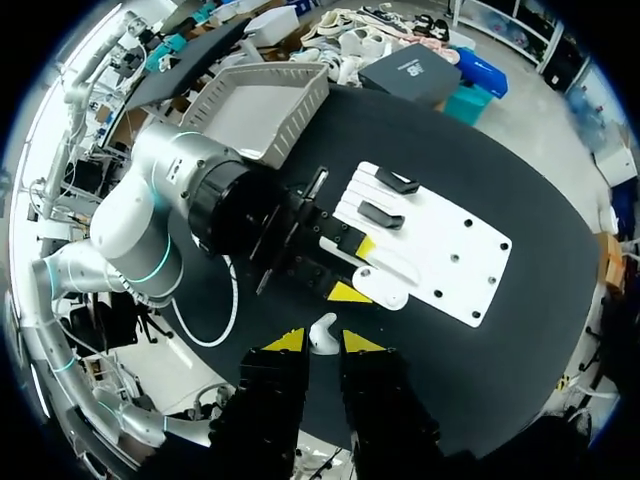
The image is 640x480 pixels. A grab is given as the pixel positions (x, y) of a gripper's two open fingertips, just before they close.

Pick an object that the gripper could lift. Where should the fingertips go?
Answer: [[390, 196], [401, 174]]

